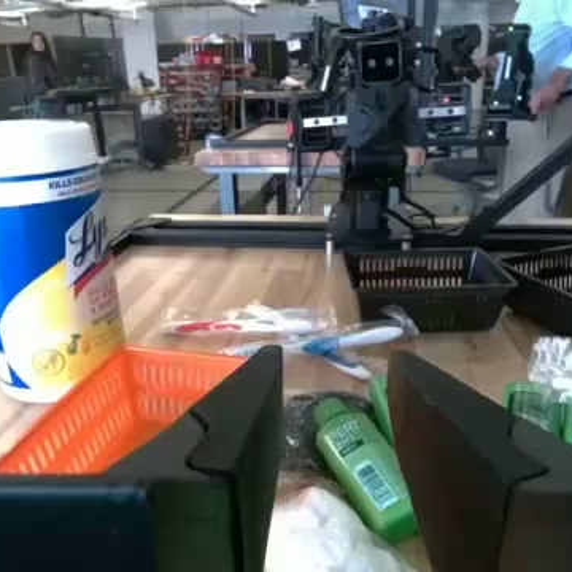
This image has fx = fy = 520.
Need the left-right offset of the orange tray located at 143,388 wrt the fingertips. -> left: 4.7 in
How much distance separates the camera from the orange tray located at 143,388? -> 15.0 in
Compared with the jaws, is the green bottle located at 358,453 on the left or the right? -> right
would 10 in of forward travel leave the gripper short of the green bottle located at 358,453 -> no
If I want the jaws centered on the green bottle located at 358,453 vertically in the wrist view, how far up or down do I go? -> down: 5.6 in
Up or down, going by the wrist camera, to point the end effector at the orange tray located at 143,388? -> down
